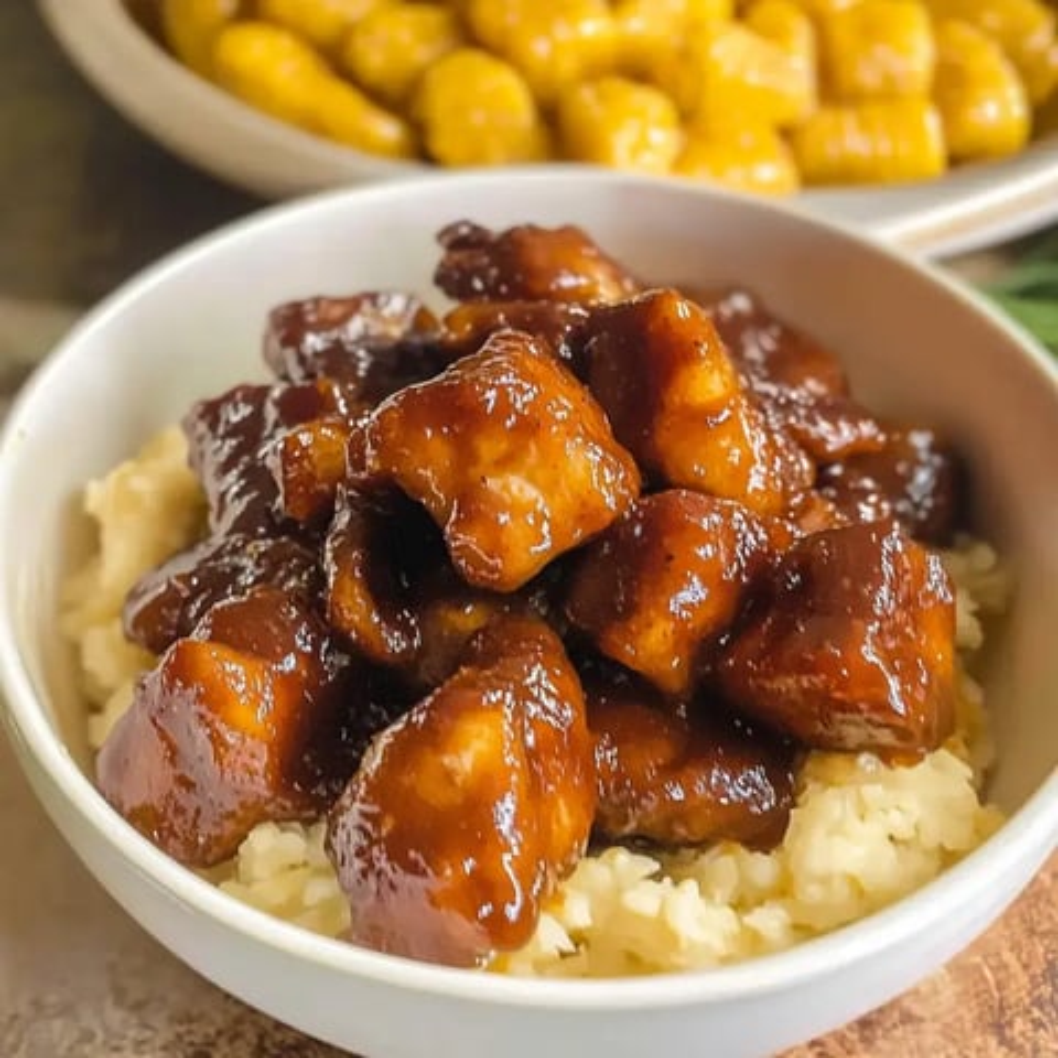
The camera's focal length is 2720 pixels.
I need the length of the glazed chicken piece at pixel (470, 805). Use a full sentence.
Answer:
Measured end to end, the glazed chicken piece at pixel (470, 805) is approximately 1.9 inches.
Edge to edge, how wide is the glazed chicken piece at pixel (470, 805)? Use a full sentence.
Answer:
To grasp the glazed chicken piece at pixel (470, 805), the gripper must open about 1.2 inches.
